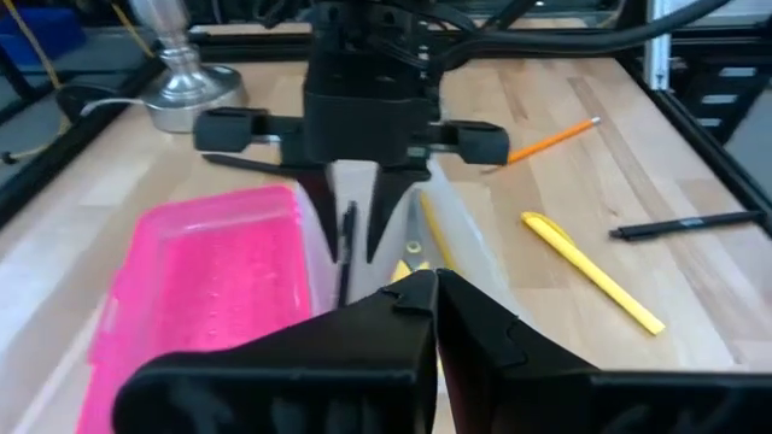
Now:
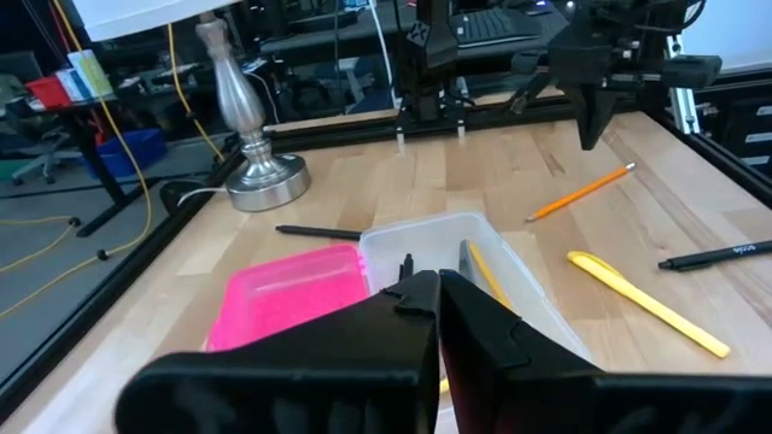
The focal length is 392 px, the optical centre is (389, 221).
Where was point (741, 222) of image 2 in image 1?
[693, 193]
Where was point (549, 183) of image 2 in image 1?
[510, 130]
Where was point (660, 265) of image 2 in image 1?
[610, 234]
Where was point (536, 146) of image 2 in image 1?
[501, 86]
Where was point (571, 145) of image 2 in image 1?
[538, 88]
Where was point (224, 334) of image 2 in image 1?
[131, 285]
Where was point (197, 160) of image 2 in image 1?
[123, 56]
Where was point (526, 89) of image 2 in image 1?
[499, 18]
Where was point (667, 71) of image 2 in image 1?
moved
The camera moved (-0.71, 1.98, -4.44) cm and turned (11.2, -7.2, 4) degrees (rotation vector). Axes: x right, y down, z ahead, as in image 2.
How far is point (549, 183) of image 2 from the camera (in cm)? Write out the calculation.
Match in image 1: (510, 130)
Lens distortion: small
With the camera's turn undone = (510, 130) rotated by (-11.2, 7.2, -4) degrees = (558, 196)
Shift in y = 196 − 183 = 13 px
Pixels from centre = 196 − 221 = -25 px
Depth = (focal length × move down − pixels from centre × move ahead) ÷ shift = (392 × 1.98 − (-25) × (-4.44)) ÷ 13 = (776.16 − 111) ÷ 13 = 665.16 ÷ 13 = 51.2 cm
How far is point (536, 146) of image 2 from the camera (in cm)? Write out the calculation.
Match in image 1: (501, 86)
Lens distortion: small
With the camera's turn undone = (501, 86) rotated by (-11.2, 7.2, -4) degrees = (542, 154)
Shift in y = 154 − 146 = 8 px, too small to triangulate
Depth by eye ≈ 61.0 cm
